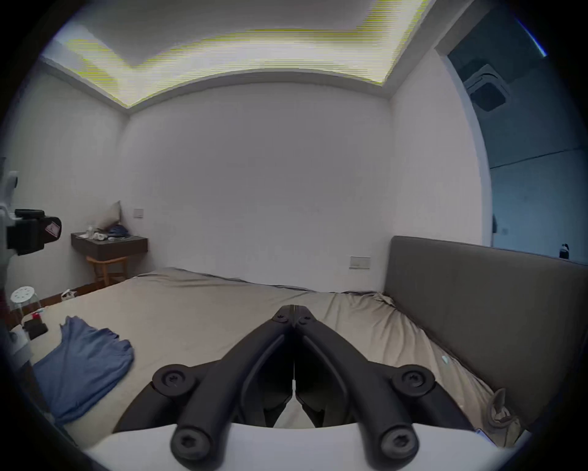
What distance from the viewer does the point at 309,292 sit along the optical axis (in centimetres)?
130.1

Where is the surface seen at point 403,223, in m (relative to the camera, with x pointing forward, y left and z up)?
(1.190, -0.856, 0.097)

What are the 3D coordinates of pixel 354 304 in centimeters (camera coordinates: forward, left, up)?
(111.5, -42.6, -47.9)

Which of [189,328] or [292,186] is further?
[292,186]

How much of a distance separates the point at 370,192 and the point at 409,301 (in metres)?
0.872

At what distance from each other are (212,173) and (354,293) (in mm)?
1546

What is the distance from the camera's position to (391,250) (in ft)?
4.133

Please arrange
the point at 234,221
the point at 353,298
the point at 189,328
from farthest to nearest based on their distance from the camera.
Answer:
1. the point at 234,221
2. the point at 353,298
3. the point at 189,328

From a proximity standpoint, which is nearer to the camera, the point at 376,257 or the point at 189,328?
the point at 189,328

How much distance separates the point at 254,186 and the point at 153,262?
4.282 ft

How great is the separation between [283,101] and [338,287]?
1692 mm

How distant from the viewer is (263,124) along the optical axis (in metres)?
1.287

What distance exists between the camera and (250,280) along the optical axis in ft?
4.499

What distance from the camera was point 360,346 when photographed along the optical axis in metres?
0.644

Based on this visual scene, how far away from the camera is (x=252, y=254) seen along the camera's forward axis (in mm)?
1357

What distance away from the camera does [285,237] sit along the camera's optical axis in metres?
1.341

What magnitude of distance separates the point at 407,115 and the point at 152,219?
2.512m

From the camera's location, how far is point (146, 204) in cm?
136.0

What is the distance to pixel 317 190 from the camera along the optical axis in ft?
4.309

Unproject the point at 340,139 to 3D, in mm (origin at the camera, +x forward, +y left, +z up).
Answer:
(1281, -387, 800)

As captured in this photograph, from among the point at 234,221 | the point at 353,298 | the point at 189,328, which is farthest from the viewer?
the point at 234,221

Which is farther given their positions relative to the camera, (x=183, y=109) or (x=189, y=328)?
(x=183, y=109)

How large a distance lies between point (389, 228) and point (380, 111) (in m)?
1.124
